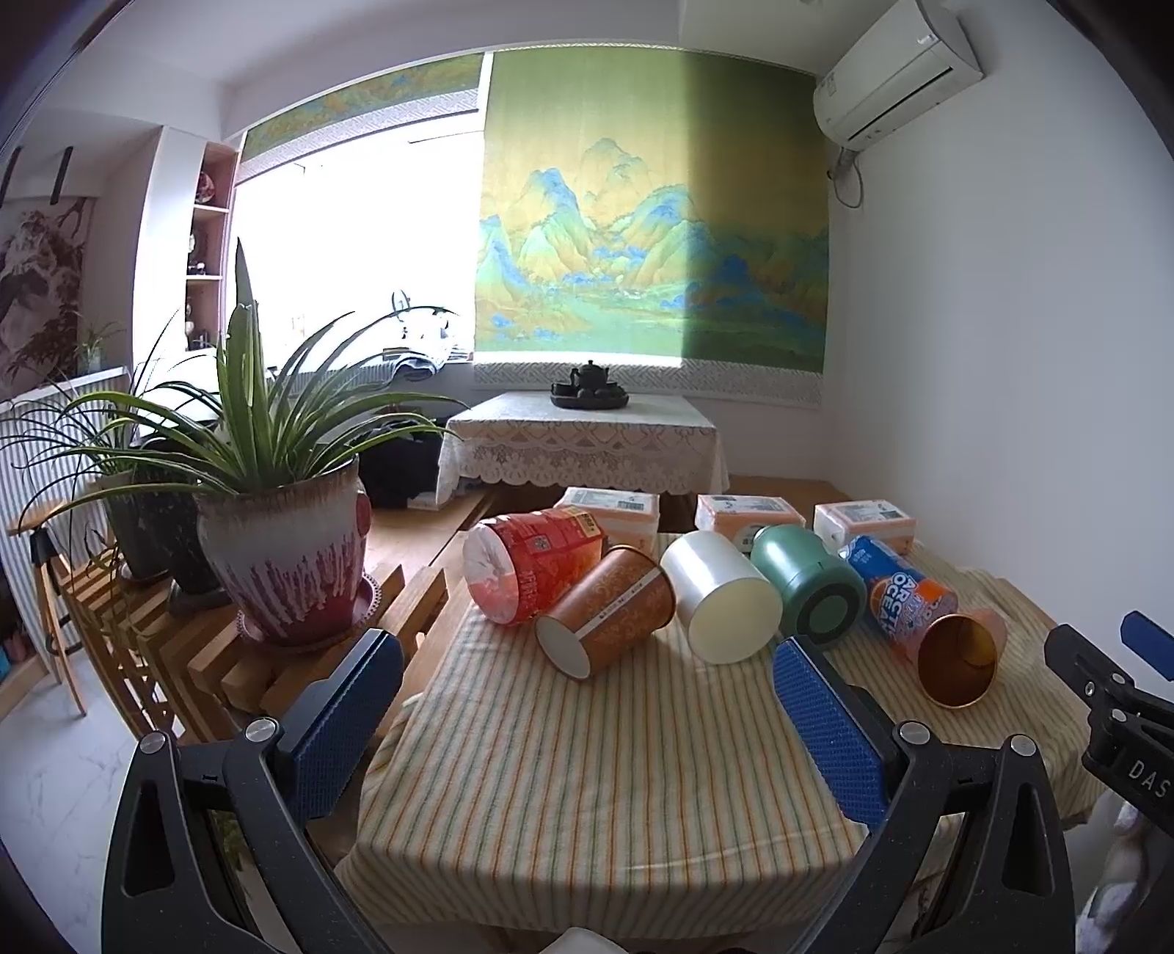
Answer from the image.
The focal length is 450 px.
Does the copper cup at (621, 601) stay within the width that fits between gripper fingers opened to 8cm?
Yep
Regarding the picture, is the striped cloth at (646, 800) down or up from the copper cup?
Down
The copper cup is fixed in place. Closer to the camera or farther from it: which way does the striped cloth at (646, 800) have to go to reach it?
Farther
